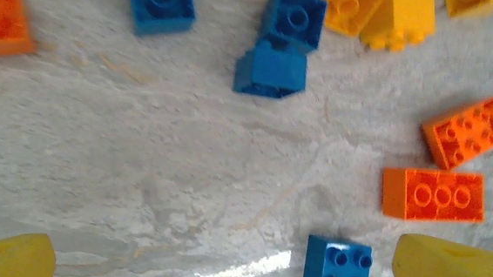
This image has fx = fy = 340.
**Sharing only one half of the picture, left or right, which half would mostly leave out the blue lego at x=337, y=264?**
left

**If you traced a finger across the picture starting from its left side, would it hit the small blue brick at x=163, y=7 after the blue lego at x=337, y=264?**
no

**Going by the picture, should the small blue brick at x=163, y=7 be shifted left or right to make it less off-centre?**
right

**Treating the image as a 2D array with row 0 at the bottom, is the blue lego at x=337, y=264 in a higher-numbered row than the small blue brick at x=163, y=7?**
no

